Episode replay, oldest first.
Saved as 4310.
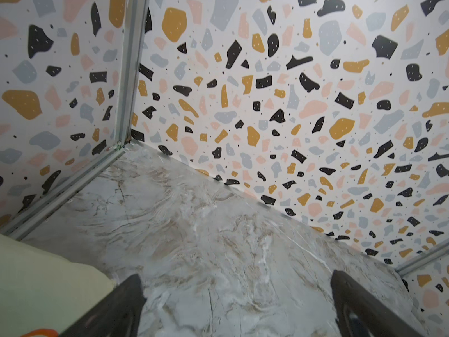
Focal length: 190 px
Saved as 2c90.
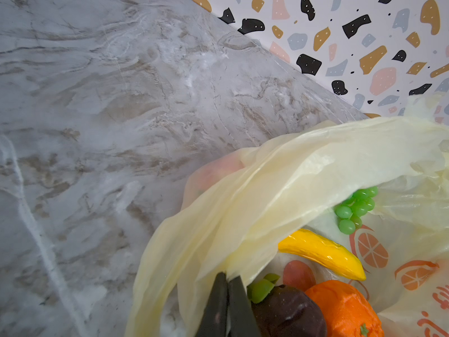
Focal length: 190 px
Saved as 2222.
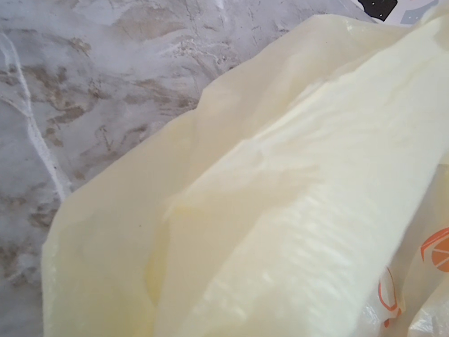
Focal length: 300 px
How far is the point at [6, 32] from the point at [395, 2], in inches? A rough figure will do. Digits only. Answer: 20
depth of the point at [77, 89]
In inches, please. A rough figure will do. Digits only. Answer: 7
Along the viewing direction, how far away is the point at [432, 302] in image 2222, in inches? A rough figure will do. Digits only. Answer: 7
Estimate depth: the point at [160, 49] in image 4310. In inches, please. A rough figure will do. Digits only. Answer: 19
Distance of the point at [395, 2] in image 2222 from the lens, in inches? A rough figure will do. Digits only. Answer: 18
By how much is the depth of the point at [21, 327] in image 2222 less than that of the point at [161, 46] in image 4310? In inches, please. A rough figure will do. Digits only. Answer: 15
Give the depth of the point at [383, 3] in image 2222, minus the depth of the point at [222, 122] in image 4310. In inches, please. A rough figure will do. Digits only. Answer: -3
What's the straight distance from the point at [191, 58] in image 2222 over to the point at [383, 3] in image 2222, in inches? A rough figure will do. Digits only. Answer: 15
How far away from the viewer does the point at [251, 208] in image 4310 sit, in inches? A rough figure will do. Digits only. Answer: 24
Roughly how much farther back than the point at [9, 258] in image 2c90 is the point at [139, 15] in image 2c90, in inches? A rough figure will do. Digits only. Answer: 6
